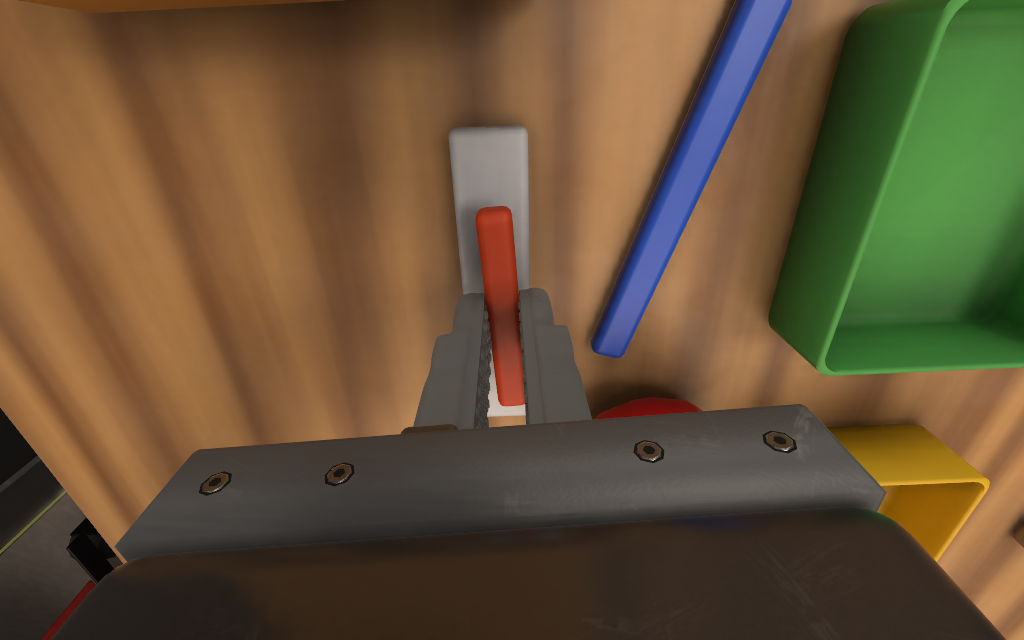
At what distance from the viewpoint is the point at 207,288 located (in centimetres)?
18.3

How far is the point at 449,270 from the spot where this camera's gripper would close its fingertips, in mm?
34

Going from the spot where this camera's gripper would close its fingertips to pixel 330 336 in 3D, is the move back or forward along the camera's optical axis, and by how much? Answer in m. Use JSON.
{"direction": "forward", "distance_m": 0.032}

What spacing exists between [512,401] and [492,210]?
76mm

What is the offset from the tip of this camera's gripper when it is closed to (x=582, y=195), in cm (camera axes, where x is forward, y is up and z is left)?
(0.3, 4.6, -3.0)

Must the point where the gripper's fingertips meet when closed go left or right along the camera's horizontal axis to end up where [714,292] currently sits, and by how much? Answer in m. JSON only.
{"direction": "right", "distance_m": 0.091}

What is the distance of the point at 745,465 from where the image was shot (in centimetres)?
6.5

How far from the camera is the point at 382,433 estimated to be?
0.735 ft

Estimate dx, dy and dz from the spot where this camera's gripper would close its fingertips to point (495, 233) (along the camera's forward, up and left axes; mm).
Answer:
(-25, 25, 3)

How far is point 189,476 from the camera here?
0.07m

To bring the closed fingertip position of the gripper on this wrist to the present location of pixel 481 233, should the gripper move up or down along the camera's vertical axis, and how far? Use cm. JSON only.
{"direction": "up", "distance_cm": 2.6}

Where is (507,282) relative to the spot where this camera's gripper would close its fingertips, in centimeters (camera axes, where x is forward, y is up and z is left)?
(-1.7, 1.0, -0.1)

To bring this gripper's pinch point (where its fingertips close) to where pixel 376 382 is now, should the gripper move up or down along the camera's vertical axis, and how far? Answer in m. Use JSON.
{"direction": "down", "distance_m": 0.032}

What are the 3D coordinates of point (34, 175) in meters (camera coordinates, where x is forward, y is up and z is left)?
(0.160, 0.054, 0.178)

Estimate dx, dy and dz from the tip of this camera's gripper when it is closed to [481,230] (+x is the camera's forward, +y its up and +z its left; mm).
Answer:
(-26, 26, 7)

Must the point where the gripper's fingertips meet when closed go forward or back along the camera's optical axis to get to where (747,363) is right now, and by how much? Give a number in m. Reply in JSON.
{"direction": "forward", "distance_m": 0.042}

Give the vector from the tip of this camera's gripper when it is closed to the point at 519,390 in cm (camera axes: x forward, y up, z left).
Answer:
(0.5, -3.0, -0.6)

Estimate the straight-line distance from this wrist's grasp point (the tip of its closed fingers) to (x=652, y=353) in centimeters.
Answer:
8.1
